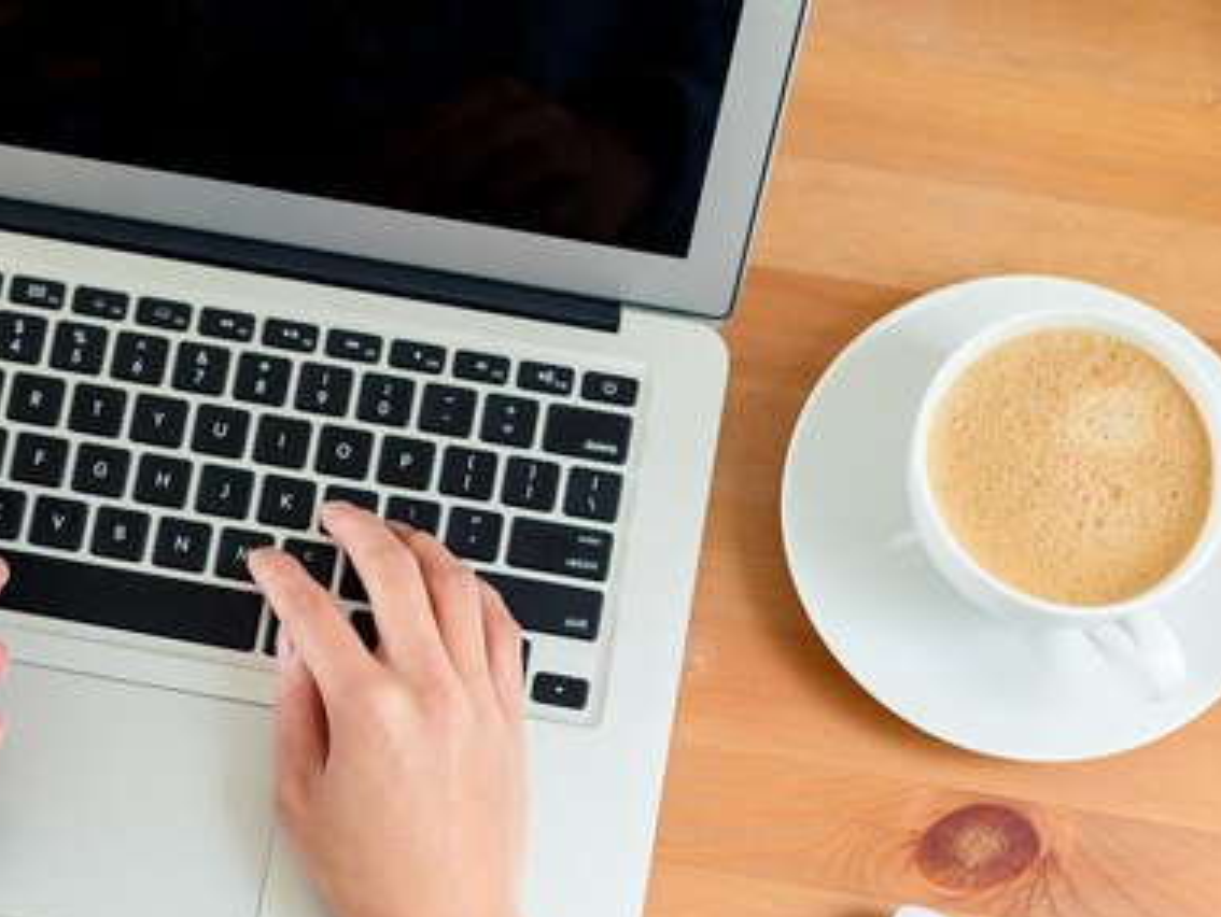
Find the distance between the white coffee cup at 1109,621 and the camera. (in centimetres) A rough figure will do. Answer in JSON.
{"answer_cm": 89}
